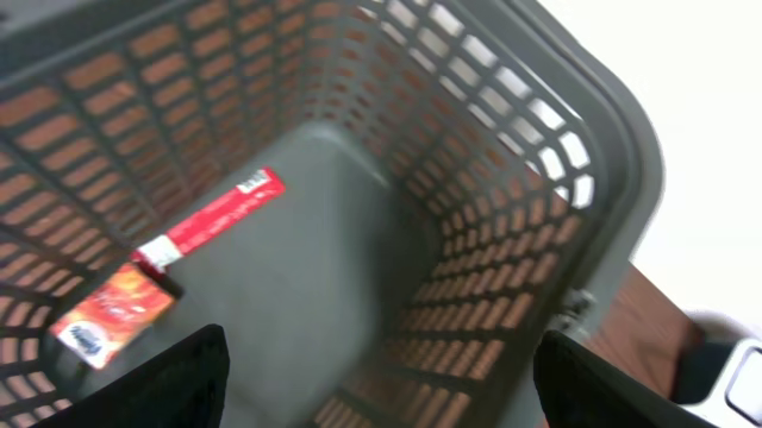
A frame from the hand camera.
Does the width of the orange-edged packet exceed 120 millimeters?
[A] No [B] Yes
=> A
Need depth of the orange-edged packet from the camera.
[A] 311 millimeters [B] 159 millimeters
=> A
